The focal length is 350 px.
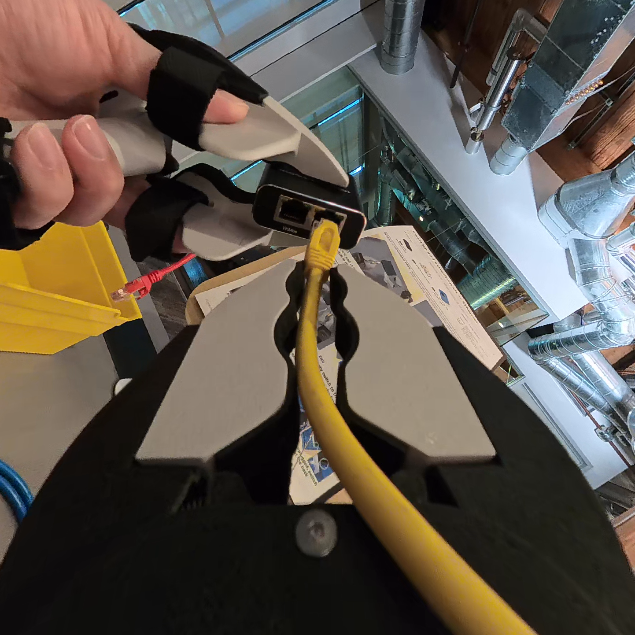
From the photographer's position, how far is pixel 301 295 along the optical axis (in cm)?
12.4

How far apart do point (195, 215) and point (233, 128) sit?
0.047m

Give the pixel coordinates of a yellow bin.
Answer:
[13, 297]

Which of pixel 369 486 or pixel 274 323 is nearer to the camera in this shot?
pixel 369 486

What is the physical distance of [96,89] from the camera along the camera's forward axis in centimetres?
12.9

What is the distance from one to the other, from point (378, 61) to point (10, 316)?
3.794 metres

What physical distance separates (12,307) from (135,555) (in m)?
0.317

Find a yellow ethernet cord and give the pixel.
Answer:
[311, 343]

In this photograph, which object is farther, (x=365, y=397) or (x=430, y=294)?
(x=430, y=294)

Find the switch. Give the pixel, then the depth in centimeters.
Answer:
[293,215], 16.9 centimeters

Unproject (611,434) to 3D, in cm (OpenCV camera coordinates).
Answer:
(279.7, 108.9, 344.1)

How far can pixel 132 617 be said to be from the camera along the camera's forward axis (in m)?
0.047

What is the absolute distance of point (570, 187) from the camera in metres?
2.351

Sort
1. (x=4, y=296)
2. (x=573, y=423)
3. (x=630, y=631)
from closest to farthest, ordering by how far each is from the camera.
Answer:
(x=630, y=631), (x=4, y=296), (x=573, y=423)

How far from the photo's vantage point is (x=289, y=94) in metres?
3.071

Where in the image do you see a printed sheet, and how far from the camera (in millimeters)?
[425, 297], 550 millimeters

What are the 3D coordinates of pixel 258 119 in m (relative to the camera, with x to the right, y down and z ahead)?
(-0.026, -0.090, 0.154)

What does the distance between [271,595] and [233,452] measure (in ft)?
0.081

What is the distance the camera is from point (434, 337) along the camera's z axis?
0.302 feet

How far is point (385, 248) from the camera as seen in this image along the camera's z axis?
22.26 inches

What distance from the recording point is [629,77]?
6.902 feet
